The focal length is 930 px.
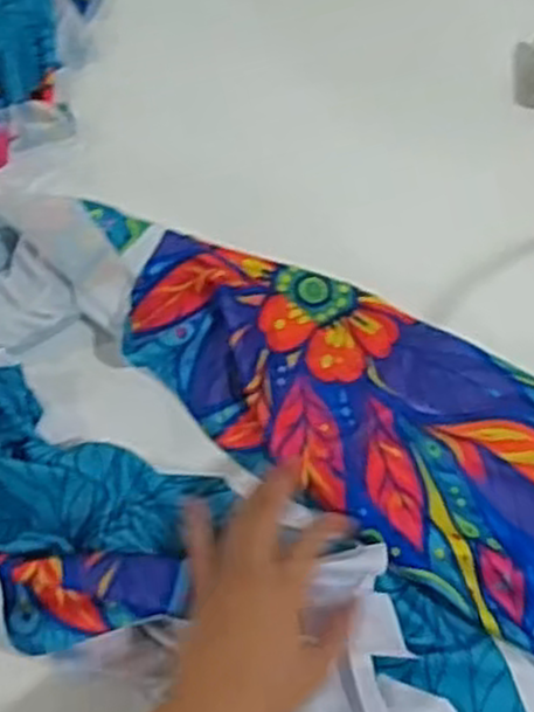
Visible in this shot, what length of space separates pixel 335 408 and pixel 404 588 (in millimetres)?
126

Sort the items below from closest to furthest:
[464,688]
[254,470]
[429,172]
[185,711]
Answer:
[185,711] → [464,688] → [254,470] → [429,172]

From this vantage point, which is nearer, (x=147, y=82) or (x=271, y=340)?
(x=271, y=340)

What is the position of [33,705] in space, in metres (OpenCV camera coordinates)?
(-0.147, 0.218, 0.590)

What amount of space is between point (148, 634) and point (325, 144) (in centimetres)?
42.9

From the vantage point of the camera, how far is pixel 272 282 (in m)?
0.673

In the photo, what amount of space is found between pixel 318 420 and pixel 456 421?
0.314 feet

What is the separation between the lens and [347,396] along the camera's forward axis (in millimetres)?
650

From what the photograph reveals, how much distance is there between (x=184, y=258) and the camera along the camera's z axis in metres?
0.656

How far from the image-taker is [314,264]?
77.4 cm

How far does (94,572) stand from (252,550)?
0.097m

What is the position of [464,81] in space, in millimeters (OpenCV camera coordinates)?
(167, -234, 783)

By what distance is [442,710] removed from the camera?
1.855 ft

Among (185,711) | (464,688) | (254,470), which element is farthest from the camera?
(254,470)

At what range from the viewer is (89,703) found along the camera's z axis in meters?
0.591

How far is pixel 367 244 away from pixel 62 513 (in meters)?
0.338

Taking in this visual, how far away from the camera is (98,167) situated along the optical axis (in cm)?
75.5

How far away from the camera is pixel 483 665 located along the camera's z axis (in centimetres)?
58.9

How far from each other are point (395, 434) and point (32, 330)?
26.5 centimetres

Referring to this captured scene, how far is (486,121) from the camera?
77.3cm

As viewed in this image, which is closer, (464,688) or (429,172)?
(464,688)

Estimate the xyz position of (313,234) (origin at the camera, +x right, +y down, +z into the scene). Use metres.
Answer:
(0.039, -0.103, 0.780)
